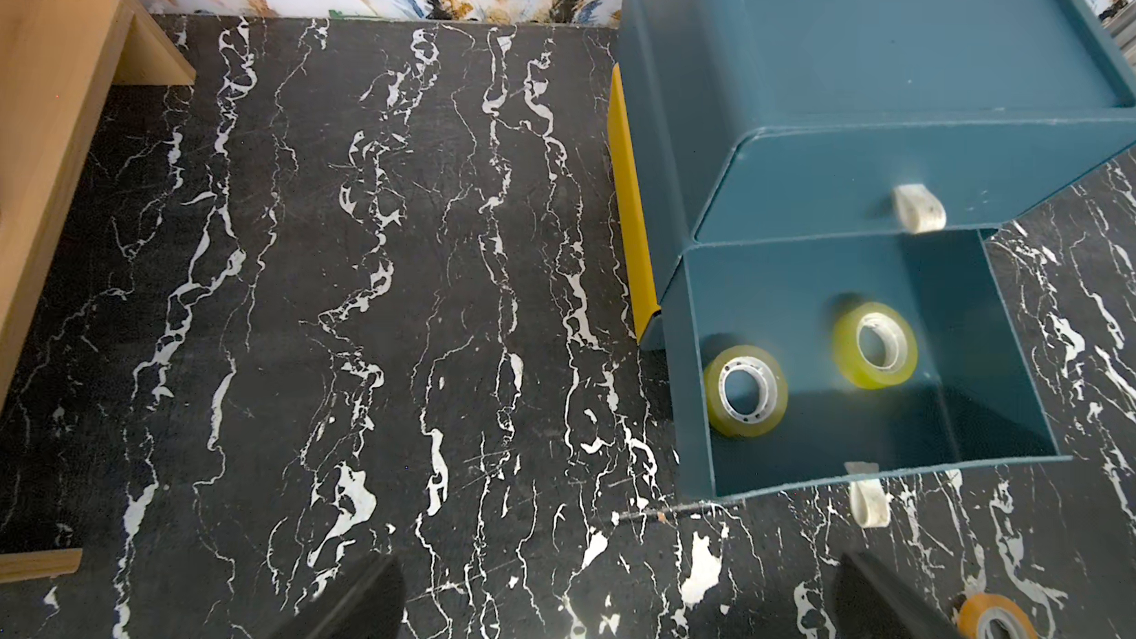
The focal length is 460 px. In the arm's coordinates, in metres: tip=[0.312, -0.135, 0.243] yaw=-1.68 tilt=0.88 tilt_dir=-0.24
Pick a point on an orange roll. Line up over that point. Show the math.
Orange roll: pixel (998, 636)
Going straight down, the gripper lands at: (570, 542)
Offset right in the image ≈ 0.300 m
Offset up in the image ≈ -0.059 m
Image right, in the arm's axes = (cos(yaw), sin(yaw)) = (cos(-1.68), sin(-1.68)) = (-0.109, -0.994)
Image up, in the arm's axes = (-sin(yaw), cos(yaw)) = (0.994, -0.109)
Move = offset right × image right + offset up × image up = 0.300 × (-0.109, -0.994) + (-0.059) × (0.994, -0.109) = (-0.091, -0.292) m
Goal = tip + move = (0.312, -0.135) + (-0.091, -0.292) = (0.221, -0.427) m
Distance to move = √((-0.091)² + (-0.292)²) = 0.306 m
Lined up to begin with (within 0.02 m)? 0.306 ≥ 0.02, so no
